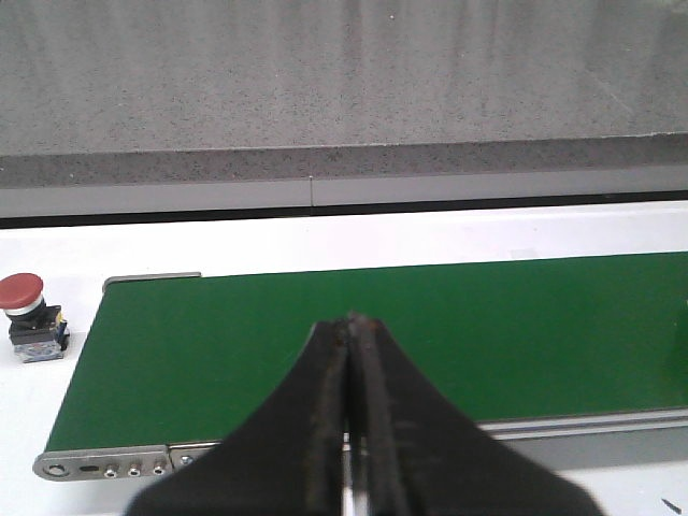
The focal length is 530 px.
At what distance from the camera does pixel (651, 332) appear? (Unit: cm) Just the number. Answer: 39.8
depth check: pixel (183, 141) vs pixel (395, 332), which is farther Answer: pixel (183, 141)
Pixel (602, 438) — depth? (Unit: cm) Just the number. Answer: 41.0
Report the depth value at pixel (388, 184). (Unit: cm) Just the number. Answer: 60.9
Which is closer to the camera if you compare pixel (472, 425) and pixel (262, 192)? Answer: pixel (472, 425)
